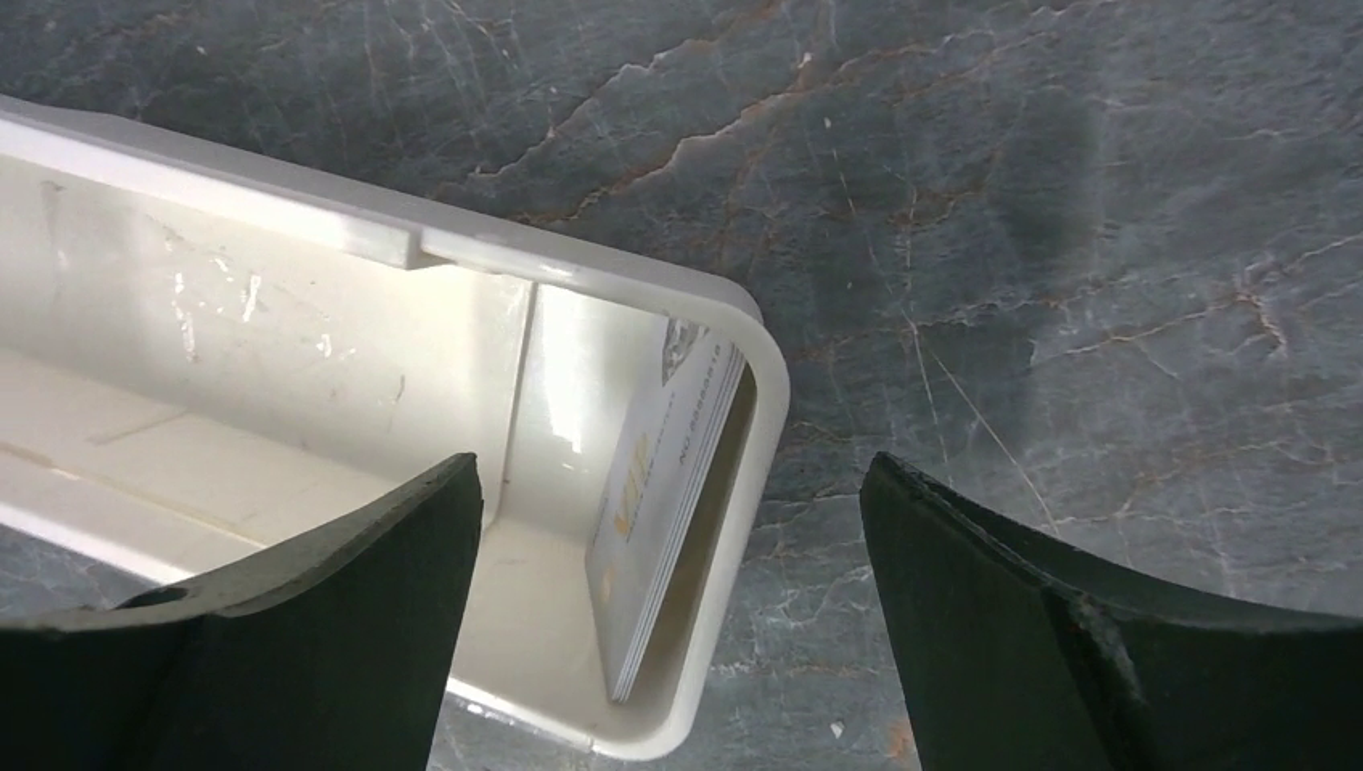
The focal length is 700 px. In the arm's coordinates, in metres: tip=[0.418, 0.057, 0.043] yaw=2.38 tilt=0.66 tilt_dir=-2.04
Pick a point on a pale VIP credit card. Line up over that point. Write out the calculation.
Pale VIP credit card: pixel (693, 362)
Going straight down, the gripper lands at: (670, 466)
Error right in the image ≈ 0.005 m
Error up in the image ≈ 0.023 m
Image right, in the arm's axes = (cos(yaw), sin(yaw)) = (cos(2.38), sin(2.38)) = (-0.724, 0.690)
Image up, in the arm's axes = (-sin(yaw), cos(yaw)) = (-0.690, -0.724)
Move = error right × image right + error up × image up = 0.005 × (-0.724, 0.690) + 0.023 × (-0.690, -0.724) = (-0.019, -0.013) m
Goal = tip + move = (0.418, 0.057) + (-0.019, -0.013) = (0.399, 0.044) m
Distance to move = √((-0.019)² + (-0.013)²) = 0.023 m
Already lined up (within 0.02 m)? 0.023 ≥ 0.02, so no
